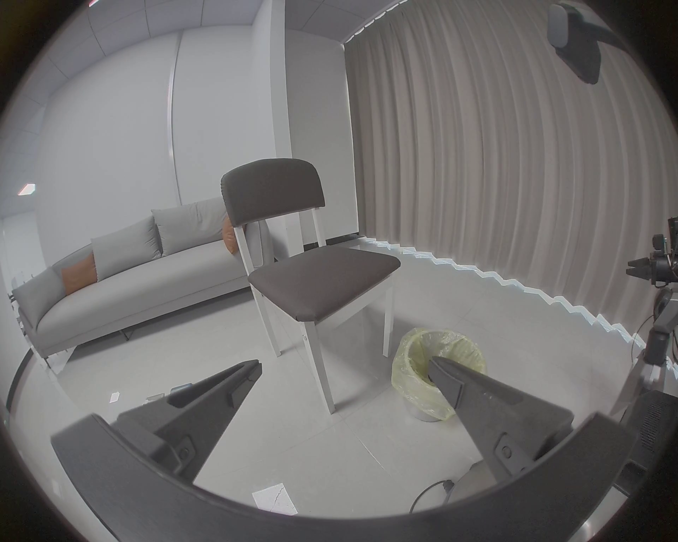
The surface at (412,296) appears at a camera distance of 113.3 centimetres.
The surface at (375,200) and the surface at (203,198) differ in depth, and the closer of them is the surface at (203,198).
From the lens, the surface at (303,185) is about 65.8 centimetres away.
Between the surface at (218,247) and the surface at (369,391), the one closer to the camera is the surface at (369,391).
